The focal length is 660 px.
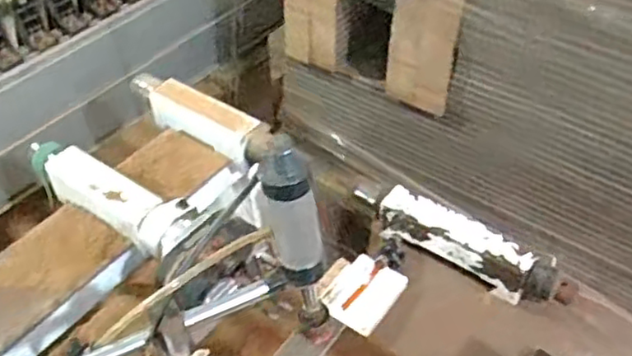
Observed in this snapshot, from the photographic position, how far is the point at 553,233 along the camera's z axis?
1261 millimetres

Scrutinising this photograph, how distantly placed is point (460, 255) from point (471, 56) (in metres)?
0.471

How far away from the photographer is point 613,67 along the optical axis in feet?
3.365

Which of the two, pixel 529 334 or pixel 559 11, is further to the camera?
pixel 559 11

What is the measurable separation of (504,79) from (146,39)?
30.87 inches

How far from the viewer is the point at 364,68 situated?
130.4 cm

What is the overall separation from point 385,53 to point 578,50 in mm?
353

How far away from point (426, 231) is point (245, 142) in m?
0.321

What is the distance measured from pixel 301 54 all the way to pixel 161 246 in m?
0.625

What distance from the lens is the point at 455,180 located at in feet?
4.281

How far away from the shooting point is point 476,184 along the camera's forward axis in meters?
1.286

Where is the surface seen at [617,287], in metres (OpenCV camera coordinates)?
(0.569, 0.206, 1.244)

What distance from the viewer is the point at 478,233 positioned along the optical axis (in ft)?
2.682

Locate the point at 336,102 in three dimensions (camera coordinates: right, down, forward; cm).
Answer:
(4.5, -16.0, 140.3)

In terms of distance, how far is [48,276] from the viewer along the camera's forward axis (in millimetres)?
899

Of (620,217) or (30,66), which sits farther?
(30,66)

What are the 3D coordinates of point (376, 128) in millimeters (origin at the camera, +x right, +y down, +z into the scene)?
(126, -104, 1377)

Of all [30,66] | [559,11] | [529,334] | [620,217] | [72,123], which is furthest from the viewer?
[72,123]

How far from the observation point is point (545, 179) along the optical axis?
121.5 centimetres

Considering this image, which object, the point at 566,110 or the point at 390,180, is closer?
the point at 566,110

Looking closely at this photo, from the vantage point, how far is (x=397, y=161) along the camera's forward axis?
1383 mm

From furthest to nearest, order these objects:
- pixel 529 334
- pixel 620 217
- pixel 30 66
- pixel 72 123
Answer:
pixel 72 123
pixel 30 66
pixel 620 217
pixel 529 334

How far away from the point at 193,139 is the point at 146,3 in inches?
20.92
